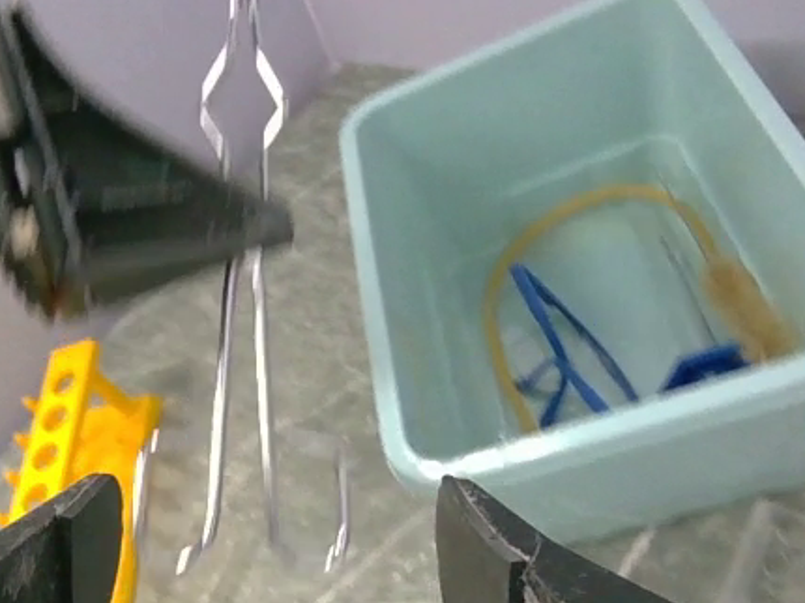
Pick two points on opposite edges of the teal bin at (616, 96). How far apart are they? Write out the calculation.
True size ≈ 29.2 cm
Opposite edges: (505, 40), (706, 506)
Size in pixels = √((706 − 505)² + (506 − 40)²) = 508 px
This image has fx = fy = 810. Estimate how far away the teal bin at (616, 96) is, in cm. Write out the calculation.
Distance from the camera = focal length × true size / size in pixels = 810 × 29.2 / 508 = 46.6 cm
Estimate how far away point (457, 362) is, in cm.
52.9
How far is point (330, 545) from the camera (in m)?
0.524
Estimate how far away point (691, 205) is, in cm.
51.3
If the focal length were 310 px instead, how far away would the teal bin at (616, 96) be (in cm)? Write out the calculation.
Distance from the camera = focal length × true size / size in pixels = 310 × 29.2 / 508 = 17.8 cm
